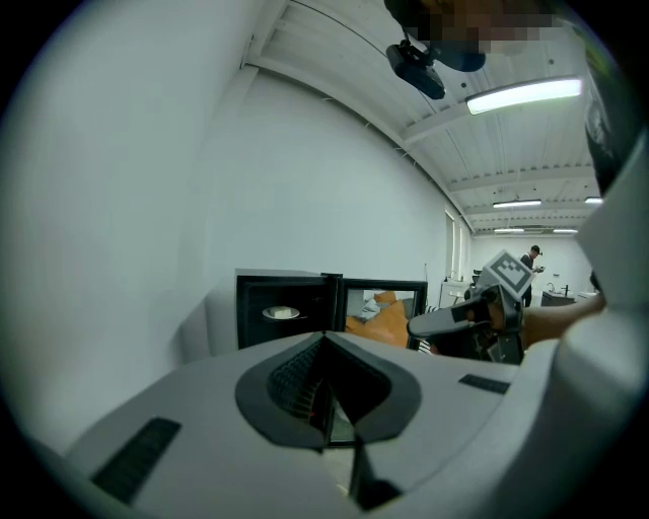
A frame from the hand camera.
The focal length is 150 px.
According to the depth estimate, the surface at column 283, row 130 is 975 mm from the camera.
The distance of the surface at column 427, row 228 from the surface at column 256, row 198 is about 2459 mm.
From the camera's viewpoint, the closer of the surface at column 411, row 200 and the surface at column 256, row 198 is the surface at column 256, row 198.
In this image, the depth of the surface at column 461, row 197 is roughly 2819 mm.
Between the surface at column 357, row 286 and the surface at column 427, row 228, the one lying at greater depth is the surface at column 427, row 228.
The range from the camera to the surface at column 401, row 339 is 597 mm.
